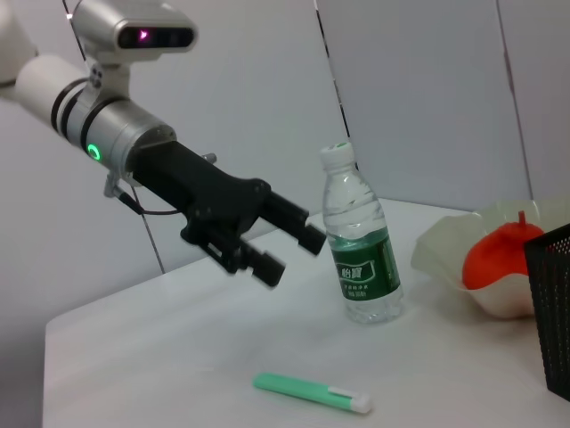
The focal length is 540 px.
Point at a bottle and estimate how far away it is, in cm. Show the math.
Location: (353, 213)
Endpoints: (336, 145), (379, 321)
Apparent size = √((379 − 336)² + (321 − 145)²) = 181 px
Physical size ≈ 17.9 cm
Depth = focal length × physical size / apparent size = 540 × 17.9 / 181 = 53.4 cm
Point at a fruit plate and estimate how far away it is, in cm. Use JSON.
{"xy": [442, 249], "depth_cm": 57.2}
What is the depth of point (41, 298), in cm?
86.6
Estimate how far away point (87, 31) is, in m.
0.39
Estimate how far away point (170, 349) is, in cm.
62.0
